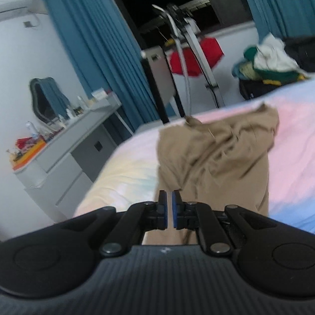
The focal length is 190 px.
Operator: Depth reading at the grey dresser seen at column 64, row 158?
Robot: About 116.2 cm
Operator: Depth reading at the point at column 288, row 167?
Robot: About 25.7 cm
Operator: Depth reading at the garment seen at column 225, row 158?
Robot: About 30.3 cm
